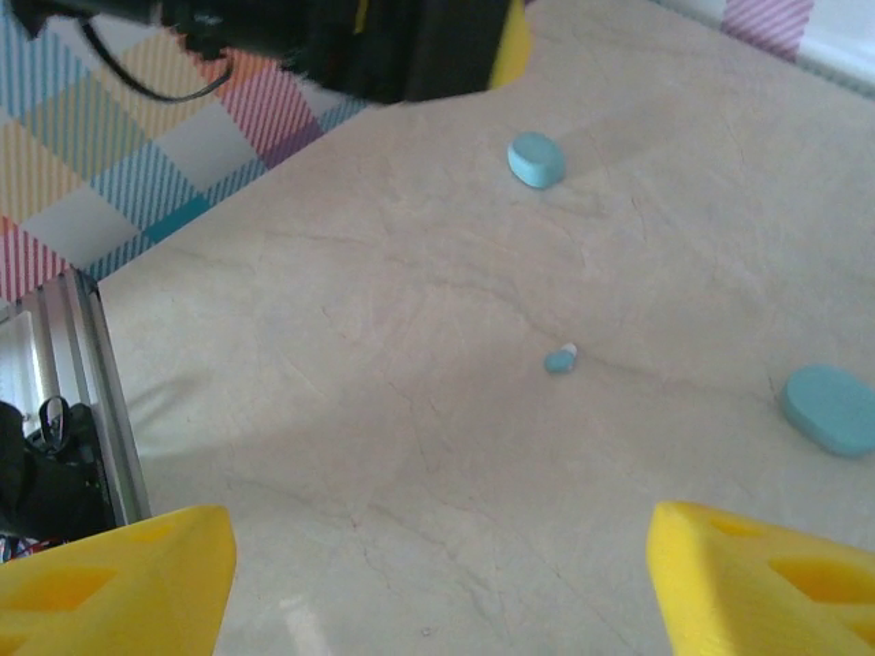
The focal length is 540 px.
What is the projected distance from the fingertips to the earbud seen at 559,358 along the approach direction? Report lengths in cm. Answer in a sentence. The gripper's remaining advance to be level with the earbud seen at 559,358 is 28.5 cm.
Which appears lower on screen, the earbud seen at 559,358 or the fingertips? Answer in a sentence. In the shot, the fingertips appear lower than the earbud seen at 559,358.
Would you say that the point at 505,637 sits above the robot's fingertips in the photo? No.
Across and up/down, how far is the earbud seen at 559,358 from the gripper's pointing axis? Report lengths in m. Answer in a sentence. In the end effector's frame, pointing the fingers straight at the earbud seen at 559,358 calls for a shift of 0.094 m right and 0.125 m down.
